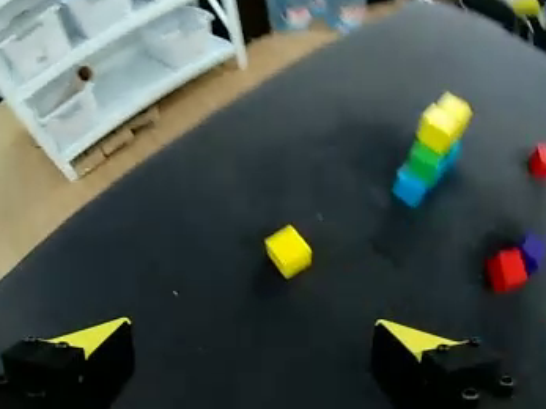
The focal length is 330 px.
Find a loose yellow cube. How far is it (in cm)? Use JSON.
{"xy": [285, 249], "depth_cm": 30.1}
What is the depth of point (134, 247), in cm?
36.2
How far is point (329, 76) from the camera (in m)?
0.48
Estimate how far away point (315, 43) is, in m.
1.84
